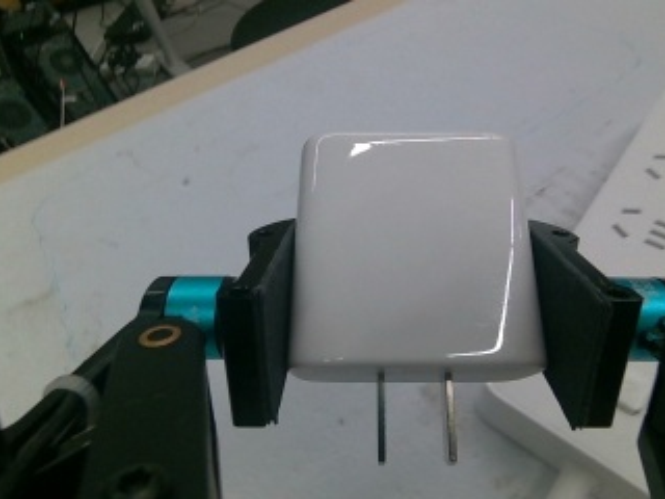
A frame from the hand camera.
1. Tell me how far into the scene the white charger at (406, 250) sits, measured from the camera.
I'd estimate 79 mm.
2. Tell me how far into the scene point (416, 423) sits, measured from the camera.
I'd estimate 185 mm.
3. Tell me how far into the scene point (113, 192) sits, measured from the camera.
I'd estimate 313 mm.
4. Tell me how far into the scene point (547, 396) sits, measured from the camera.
I'd estimate 152 mm.
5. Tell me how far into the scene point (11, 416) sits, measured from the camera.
I'd estimate 223 mm.
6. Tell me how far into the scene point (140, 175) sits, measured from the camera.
I'd estimate 318 mm.
